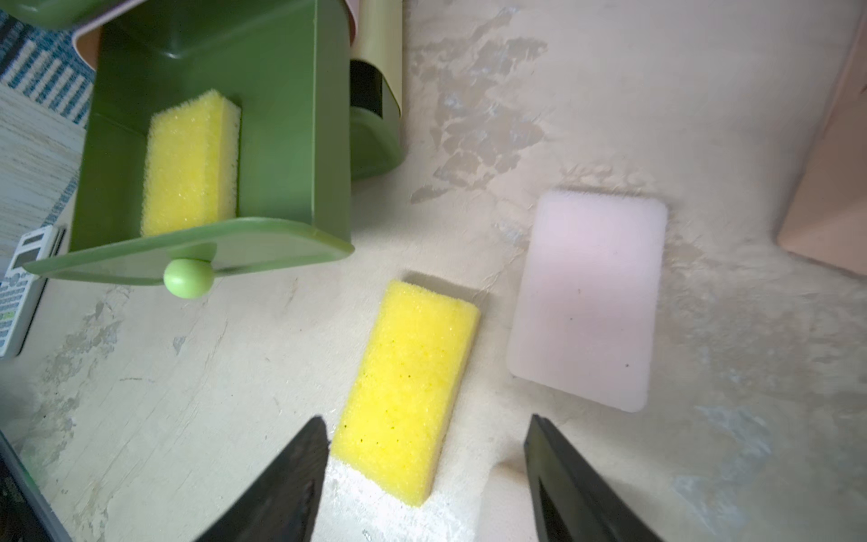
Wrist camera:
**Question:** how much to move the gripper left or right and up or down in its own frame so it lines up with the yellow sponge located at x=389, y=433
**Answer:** left 1.0 in; down 3.4 in

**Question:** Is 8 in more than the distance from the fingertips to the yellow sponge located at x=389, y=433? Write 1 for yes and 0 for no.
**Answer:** 1

